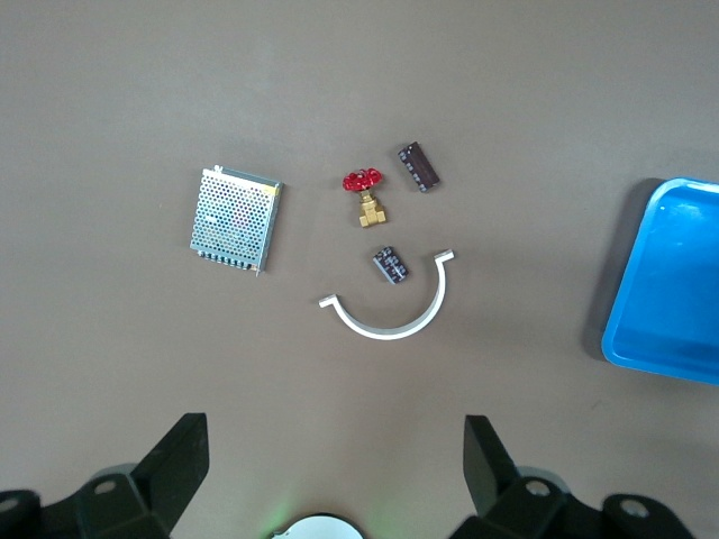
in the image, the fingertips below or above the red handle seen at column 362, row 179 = below
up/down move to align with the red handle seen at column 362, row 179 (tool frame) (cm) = 14.9 up
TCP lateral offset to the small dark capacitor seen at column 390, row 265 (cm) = 4.7 to the right
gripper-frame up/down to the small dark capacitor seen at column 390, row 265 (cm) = 3.6 up
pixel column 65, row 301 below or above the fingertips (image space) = above
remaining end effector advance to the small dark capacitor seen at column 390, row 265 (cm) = 43.9
